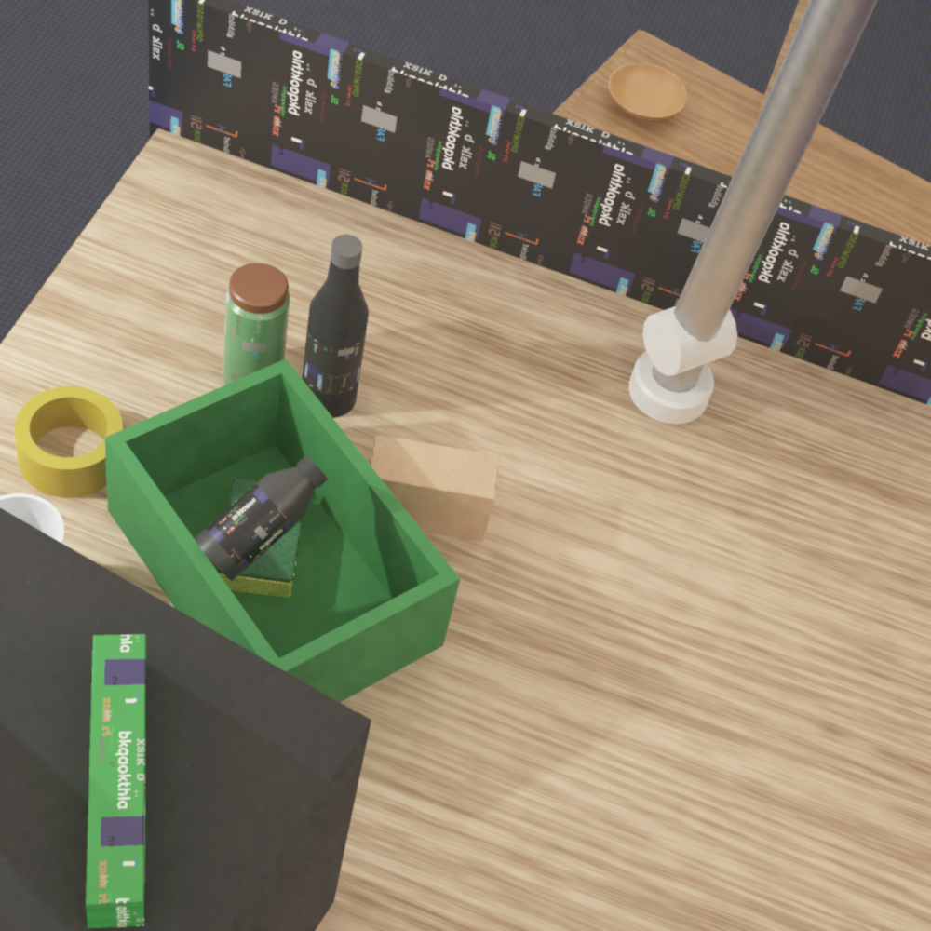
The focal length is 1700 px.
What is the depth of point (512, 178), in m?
1.890
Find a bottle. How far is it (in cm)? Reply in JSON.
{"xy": [337, 330], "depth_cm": 168.7}
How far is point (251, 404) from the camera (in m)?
1.679
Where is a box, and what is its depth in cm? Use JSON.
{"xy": [438, 484], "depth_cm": 167.1}
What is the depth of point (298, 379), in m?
1.668
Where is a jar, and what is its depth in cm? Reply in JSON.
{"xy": [254, 320], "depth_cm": 169.1}
